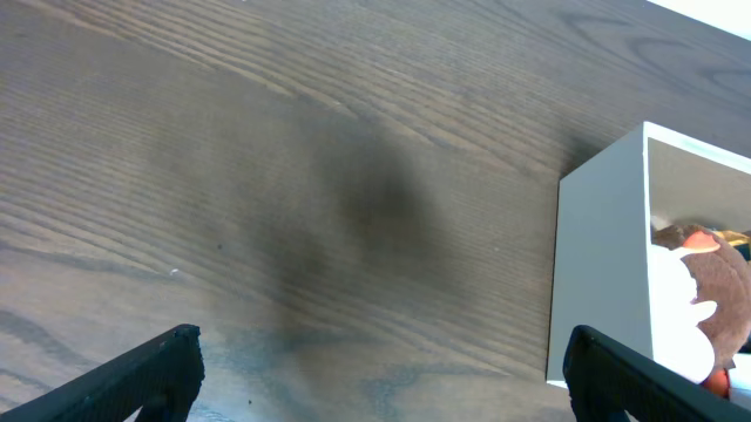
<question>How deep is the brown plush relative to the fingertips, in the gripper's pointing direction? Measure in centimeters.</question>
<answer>Around 14.1 cm.</answer>
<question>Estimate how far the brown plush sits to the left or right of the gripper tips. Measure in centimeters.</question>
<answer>22.9 cm right.</answer>
